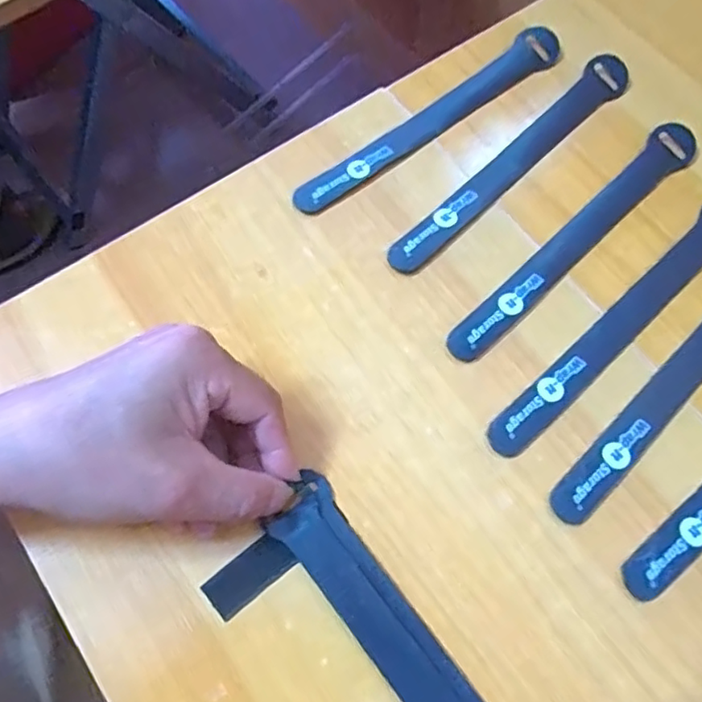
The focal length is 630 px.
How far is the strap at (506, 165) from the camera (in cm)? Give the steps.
Opposite edges: (398, 272), (623, 62)
Real size ≈ 17.9 cm
Apparent size = √((623 - 398)² + (272 - 62)²) = 308 px
Depth = focal length · real size / apparent size = 630 · 17.9 / 308 = 36.6 cm
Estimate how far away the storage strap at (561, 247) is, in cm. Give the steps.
Opposite edges: (458, 358), (689, 130)
Real size ≈ 18.1 cm
Apparent size = √((689 - 458)² + (358 - 130)²) = 325 px
Depth = focal length · real size / apparent size = 630 · 18.1 / 325 = 35.1 cm
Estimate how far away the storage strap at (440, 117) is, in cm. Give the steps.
Opposite edges: (293, 203), (556, 35)
Real size ≈ 18.7 cm
Apparent size = √((556 - 293)² + (203 - 35)²) = 312 px
Depth = focal length · real size / apparent size = 630 · 18.7 / 312 = 37.8 cm
